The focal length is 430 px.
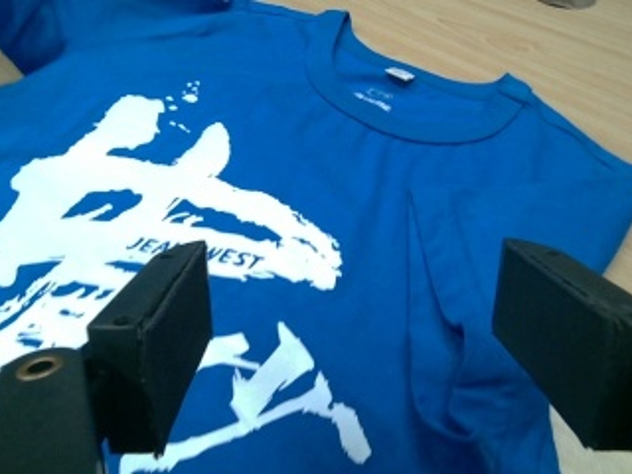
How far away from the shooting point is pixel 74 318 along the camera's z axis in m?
0.16

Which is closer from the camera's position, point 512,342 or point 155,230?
point 512,342

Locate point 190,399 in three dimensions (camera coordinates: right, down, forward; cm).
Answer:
(-4.2, 5.4, 14.2)

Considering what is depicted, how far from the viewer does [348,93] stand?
0.24 m

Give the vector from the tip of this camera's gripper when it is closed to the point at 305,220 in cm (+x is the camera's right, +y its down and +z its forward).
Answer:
(-1.2, -1.4, 7.6)

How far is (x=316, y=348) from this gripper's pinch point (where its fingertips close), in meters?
0.05

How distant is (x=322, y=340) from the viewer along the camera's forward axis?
154mm

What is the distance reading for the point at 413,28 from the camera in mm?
298

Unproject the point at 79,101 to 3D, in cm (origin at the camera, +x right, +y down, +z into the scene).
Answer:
(-13.4, -7.7, 24.1)

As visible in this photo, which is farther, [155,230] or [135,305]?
[155,230]

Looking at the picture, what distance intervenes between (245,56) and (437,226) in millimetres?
168

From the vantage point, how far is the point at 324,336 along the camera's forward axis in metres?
0.15

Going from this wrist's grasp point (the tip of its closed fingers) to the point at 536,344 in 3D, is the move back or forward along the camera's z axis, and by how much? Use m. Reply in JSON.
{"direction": "back", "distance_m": 0.028}

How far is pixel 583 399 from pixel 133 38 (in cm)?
31.4

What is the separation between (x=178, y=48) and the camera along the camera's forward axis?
0.902 ft

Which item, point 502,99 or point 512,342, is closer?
point 512,342

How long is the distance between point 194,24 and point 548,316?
29.6 centimetres

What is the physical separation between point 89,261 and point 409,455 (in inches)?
5.52

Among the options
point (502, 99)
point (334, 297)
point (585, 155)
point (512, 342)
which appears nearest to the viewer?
point (512, 342)

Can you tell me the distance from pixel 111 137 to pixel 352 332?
16.1 centimetres

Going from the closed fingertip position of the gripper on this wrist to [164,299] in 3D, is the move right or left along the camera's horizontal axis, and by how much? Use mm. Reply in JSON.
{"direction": "left", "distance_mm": 34}

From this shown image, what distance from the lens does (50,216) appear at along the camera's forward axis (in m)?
0.19

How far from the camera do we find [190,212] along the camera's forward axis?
0.625ft

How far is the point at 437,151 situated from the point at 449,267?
7.2cm

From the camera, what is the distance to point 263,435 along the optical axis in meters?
0.14

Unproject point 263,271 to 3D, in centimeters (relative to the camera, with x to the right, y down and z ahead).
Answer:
(-2.1, 1.4, 17.2)

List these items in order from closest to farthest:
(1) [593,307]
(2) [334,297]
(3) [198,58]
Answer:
(1) [593,307]
(2) [334,297]
(3) [198,58]
